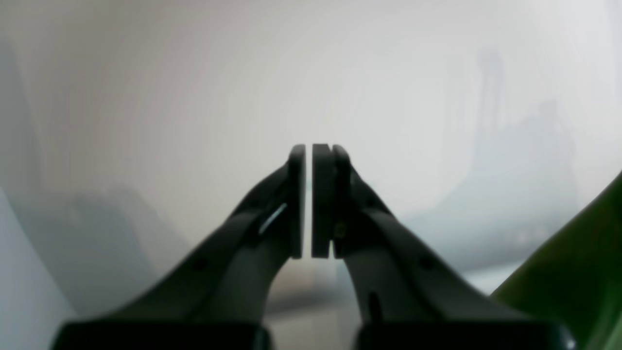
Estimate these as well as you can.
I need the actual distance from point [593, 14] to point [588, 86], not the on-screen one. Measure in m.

0.126 m

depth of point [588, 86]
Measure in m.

0.502 m

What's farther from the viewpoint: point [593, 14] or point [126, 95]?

point [593, 14]

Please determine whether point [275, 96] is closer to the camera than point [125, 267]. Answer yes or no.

yes

